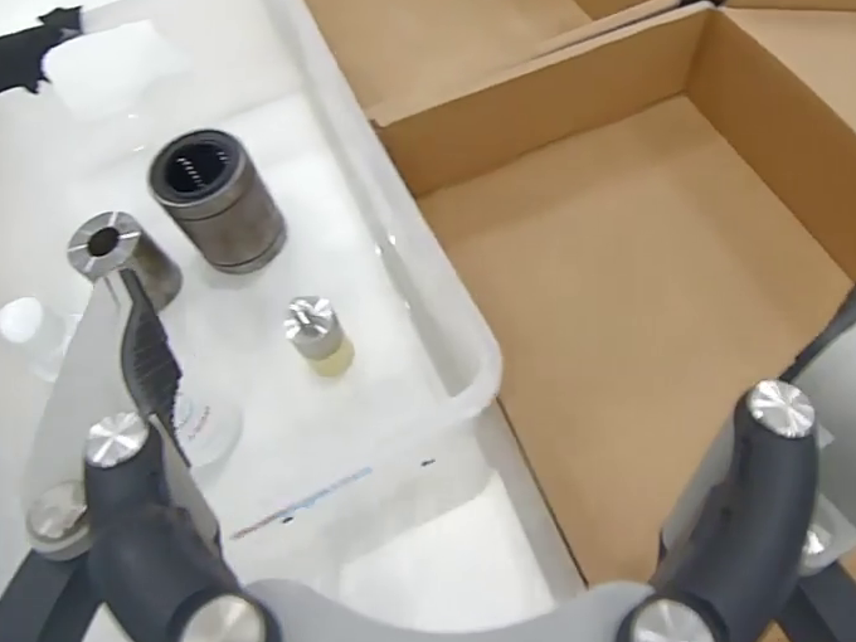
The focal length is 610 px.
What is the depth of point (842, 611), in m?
0.080
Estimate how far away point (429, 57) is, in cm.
44.0
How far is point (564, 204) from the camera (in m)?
0.367
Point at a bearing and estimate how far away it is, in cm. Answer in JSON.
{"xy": [214, 204], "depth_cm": 30.0}
